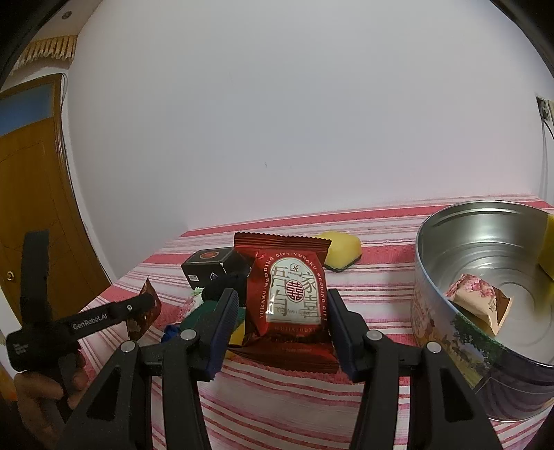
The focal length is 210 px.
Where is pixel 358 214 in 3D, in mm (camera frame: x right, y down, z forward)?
(176, -51, 455)

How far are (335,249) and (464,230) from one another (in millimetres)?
185

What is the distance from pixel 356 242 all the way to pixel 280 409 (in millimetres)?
229

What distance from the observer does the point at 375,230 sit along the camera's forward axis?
0.365 meters

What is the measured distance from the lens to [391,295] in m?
0.209

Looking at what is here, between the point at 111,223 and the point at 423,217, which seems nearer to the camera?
the point at 423,217

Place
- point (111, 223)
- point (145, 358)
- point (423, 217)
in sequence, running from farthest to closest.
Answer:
point (111, 223), point (423, 217), point (145, 358)

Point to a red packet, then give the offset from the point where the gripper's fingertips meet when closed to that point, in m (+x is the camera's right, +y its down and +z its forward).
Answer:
(289, 297), offset (0.003, -0.006, -0.025)

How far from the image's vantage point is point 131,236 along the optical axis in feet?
2.785

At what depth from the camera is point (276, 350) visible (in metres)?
0.091

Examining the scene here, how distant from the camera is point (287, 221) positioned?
1.738 feet

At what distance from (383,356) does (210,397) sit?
15.5 centimetres

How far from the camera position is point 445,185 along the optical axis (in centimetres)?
39.2

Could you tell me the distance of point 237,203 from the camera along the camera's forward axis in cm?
60.0

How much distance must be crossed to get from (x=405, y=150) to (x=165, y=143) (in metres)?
0.694

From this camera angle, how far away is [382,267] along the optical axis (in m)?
0.260

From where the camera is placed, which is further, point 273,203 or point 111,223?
point 111,223

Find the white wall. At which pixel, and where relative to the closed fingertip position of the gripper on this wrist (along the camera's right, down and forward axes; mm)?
(294, 121), offset (33, -308, 318)

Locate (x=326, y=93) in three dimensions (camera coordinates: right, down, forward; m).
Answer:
(0.105, -0.323, 0.394)
